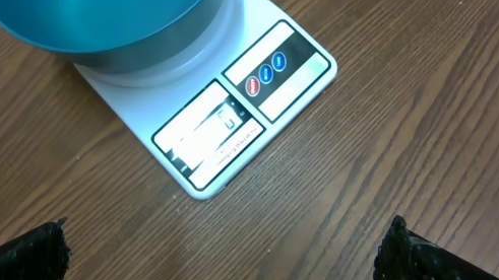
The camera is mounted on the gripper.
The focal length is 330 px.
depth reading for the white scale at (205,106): 25.0 cm
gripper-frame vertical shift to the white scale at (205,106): down 2.5 cm
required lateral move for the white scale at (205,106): left
